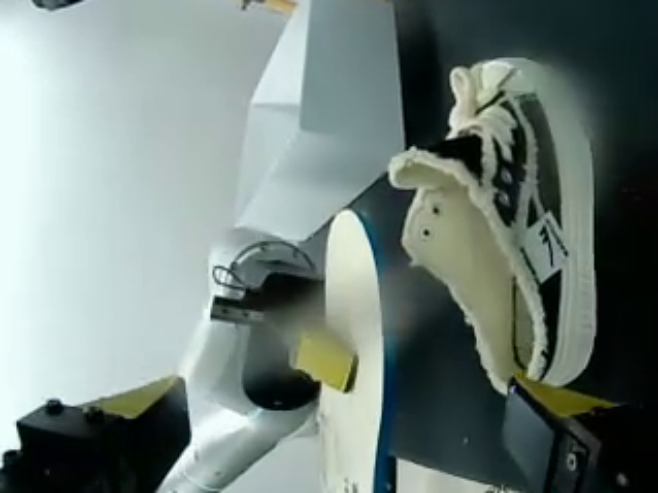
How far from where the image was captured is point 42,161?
1.428 meters

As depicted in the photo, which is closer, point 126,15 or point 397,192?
point 397,192

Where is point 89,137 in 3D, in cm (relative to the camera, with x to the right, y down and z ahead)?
(-96.0, -42.6, 150.9)

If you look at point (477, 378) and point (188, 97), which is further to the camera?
point (188, 97)

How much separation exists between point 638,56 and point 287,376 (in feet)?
1.177

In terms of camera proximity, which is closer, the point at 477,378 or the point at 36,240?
the point at 477,378

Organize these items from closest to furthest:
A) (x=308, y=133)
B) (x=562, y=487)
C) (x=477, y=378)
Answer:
(x=562, y=487)
(x=477, y=378)
(x=308, y=133)

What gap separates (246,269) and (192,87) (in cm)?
154.9

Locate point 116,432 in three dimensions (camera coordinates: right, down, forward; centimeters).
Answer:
(-4.3, 3.8, 7.5)

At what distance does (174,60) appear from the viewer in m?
1.667

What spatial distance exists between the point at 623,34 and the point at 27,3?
2313mm

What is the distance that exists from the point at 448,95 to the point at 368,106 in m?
0.111

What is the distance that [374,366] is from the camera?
0.651ft

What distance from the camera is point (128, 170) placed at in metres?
1.547

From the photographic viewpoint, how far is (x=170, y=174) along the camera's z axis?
160.1cm

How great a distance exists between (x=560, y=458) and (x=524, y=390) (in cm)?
2.3

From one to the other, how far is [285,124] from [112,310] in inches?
40.84

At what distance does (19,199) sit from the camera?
4.508ft

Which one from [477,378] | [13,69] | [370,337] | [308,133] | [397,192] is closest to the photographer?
[370,337]

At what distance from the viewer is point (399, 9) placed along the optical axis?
59.3 centimetres

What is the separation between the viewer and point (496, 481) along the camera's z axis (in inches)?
12.09

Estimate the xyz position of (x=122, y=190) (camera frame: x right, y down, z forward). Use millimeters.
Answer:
(-794, -208, 1528)

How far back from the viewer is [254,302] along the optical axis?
297 millimetres
